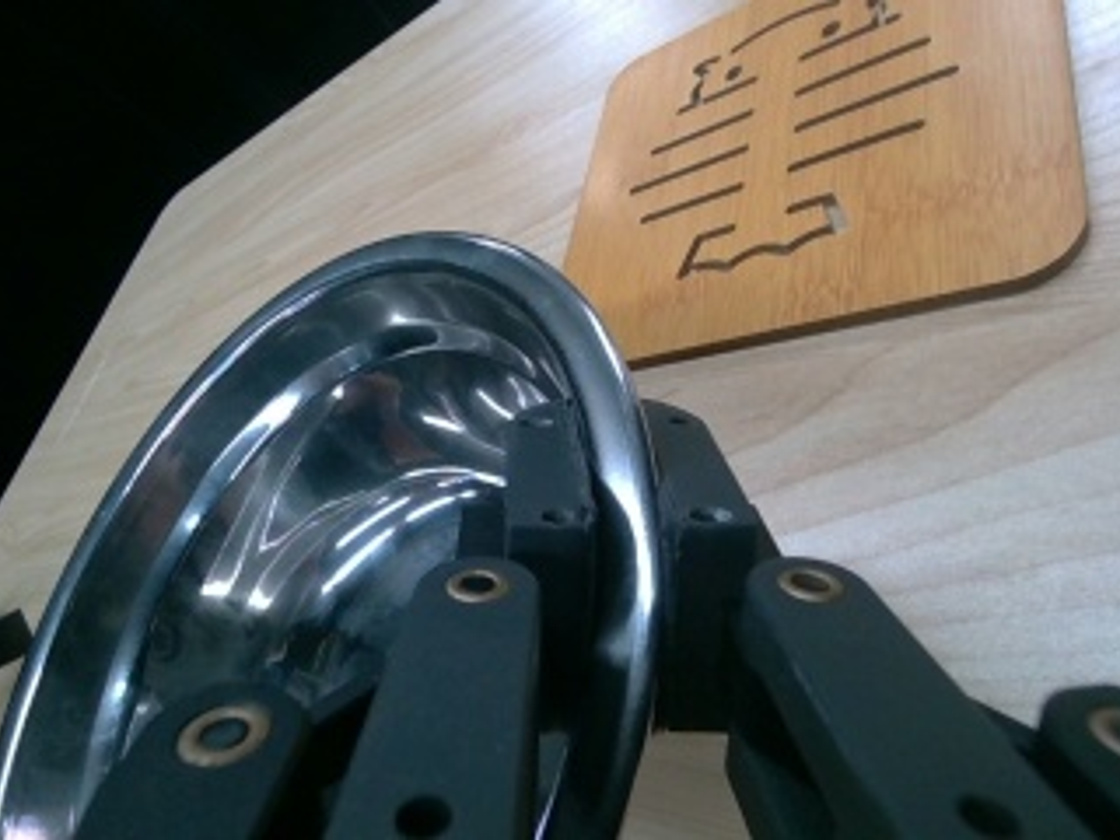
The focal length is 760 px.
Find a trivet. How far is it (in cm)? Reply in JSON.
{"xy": [848, 159], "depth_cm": 19.6}
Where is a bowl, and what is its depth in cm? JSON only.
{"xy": [323, 526], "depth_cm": 17.6}
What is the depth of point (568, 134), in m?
0.30
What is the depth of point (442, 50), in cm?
44.0
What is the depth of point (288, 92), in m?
1.39
